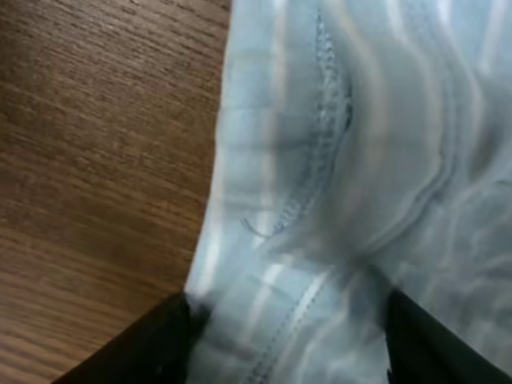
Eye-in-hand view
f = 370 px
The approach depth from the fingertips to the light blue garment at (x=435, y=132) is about 0.8 cm.
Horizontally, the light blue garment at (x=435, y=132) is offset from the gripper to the right.
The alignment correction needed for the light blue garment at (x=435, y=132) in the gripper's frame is 3.3 cm to the right and 4.5 cm up.
